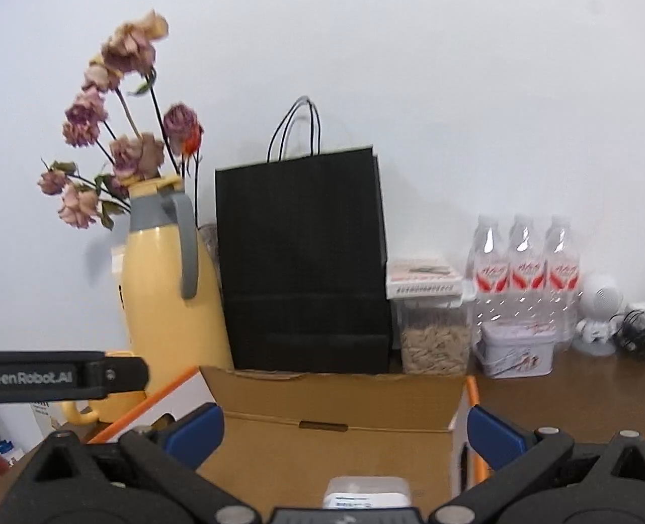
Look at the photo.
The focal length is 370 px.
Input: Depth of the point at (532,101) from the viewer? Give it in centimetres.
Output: 52.3
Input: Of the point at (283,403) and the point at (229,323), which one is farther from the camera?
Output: point at (229,323)
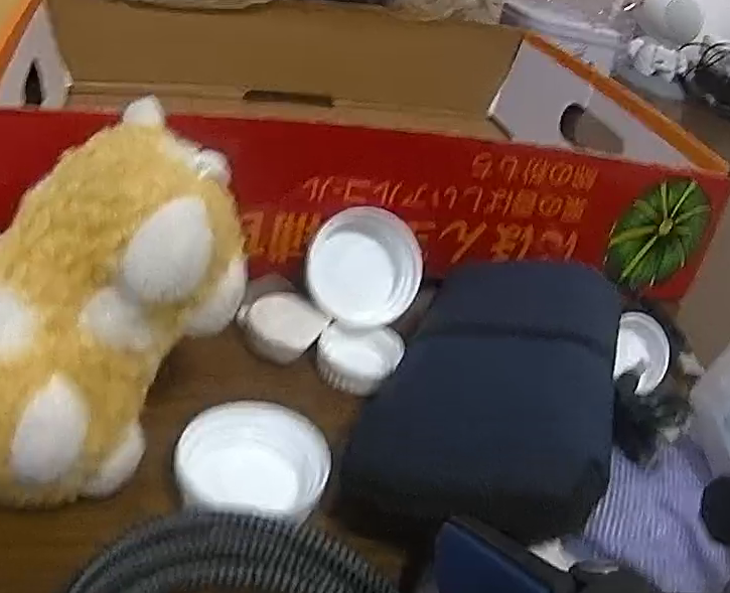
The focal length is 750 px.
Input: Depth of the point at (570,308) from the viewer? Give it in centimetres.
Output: 25.0
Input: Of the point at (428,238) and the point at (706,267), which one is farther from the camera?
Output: point at (706,267)
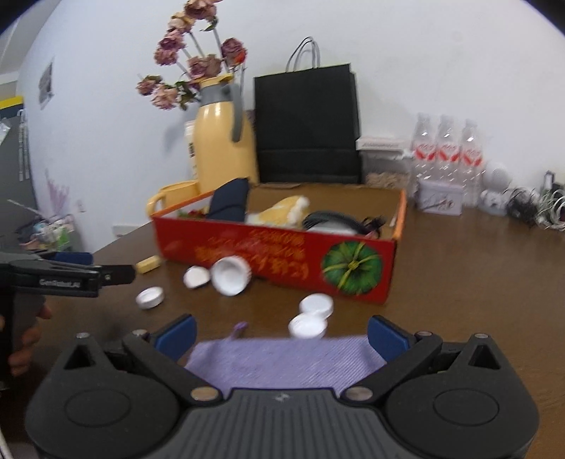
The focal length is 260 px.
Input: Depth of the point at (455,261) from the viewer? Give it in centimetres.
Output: 30.8
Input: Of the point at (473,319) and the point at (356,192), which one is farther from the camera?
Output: point at (356,192)
